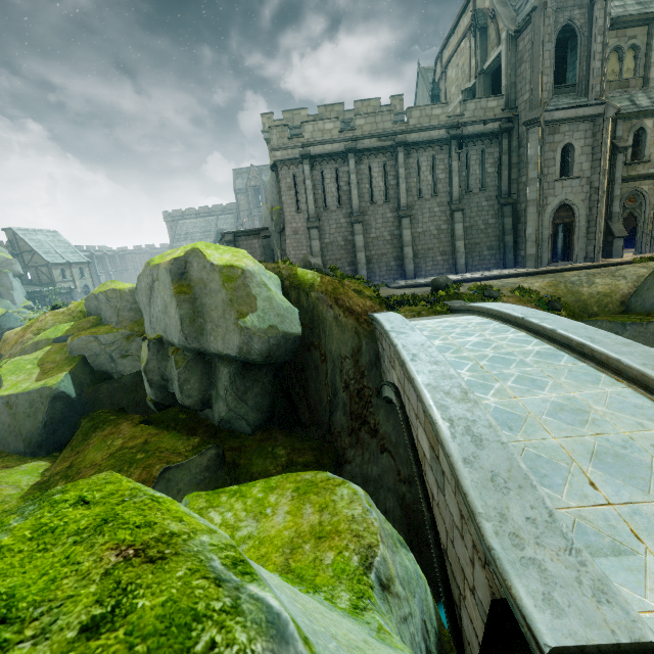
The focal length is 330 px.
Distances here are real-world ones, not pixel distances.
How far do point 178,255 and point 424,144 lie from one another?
18.1 meters

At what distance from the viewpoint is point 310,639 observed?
0.84m

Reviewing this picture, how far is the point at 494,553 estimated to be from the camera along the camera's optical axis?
8.82ft

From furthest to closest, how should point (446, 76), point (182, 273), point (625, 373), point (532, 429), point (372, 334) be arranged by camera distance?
point (446, 76) → point (372, 334) → point (182, 273) → point (625, 373) → point (532, 429)

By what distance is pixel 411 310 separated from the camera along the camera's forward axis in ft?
43.0

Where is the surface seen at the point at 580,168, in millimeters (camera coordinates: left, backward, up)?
(-15143, -19500, 9476)

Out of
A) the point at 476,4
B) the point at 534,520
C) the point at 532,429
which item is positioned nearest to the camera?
the point at 534,520

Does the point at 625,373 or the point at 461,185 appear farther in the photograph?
the point at 461,185

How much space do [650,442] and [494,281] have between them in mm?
16064

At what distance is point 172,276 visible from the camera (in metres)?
10.6

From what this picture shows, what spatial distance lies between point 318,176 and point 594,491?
22283mm

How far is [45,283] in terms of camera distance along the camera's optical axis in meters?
52.1

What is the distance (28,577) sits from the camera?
852mm

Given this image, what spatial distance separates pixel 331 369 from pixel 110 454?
790 cm

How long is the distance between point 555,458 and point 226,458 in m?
9.98

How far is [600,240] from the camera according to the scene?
65.9ft

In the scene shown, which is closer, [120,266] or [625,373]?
[625,373]

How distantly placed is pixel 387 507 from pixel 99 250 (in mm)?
80405

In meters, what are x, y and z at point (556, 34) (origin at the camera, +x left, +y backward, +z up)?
(-12.87, -18.34, 16.42)

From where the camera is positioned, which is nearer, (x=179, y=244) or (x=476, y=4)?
(x=476, y=4)

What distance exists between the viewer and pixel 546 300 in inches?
594

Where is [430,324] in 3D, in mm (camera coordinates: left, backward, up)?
(-3016, -9508, 74)

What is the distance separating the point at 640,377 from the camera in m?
4.71
